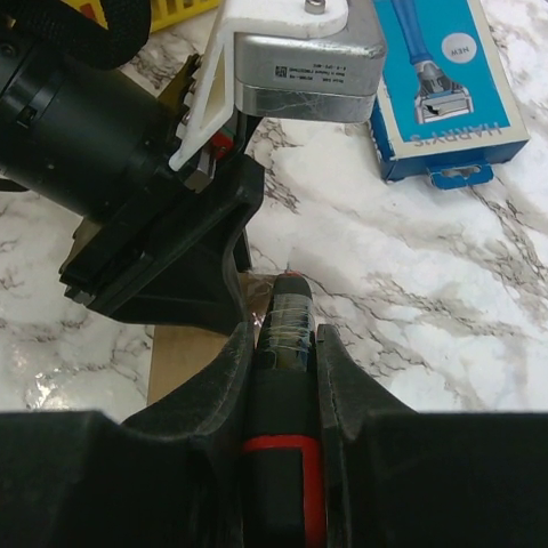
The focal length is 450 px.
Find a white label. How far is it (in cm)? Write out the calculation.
Location: (458, 46)
Edge pixels: (442, 48), (476, 48)
Size in the image = 476 - 442 = 34 px
Real size ~ 2.9 cm
Distance from the camera = focal length * real size / size in the image = 450 * 2.9 / 34 = 38.4 cm
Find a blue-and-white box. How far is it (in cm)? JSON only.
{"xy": [445, 120], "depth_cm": 35.3}
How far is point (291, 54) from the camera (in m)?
0.119
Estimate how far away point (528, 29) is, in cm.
41.8
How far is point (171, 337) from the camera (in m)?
0.248
